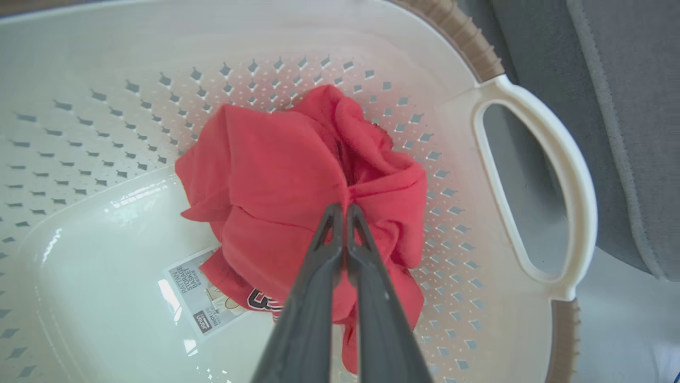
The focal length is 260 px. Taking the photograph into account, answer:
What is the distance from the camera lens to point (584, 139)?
0.794 feet

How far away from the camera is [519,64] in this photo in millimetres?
275

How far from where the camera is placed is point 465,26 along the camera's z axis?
0.111m

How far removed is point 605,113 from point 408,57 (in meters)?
0.219

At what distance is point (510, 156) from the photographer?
1.122 feet

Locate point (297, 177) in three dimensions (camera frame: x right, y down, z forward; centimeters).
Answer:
(-2.1, -1.2, 11.8)

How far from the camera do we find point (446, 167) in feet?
0.521

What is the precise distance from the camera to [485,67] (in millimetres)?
117

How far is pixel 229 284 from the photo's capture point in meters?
0.184

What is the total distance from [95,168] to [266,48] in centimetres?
11.9

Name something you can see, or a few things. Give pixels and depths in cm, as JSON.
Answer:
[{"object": "red clothing", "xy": [277, 176], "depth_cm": 12.0}]

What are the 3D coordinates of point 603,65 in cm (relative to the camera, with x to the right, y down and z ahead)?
(22.2, -11.8, 20.5)

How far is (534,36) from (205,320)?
0.401m

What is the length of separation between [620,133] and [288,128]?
287 mm

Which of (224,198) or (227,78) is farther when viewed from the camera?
(224,198)

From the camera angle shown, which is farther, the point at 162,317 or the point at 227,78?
the point at 162,317

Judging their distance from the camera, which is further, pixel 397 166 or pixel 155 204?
pixel 155 204

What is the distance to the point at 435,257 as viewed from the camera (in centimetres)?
18.9
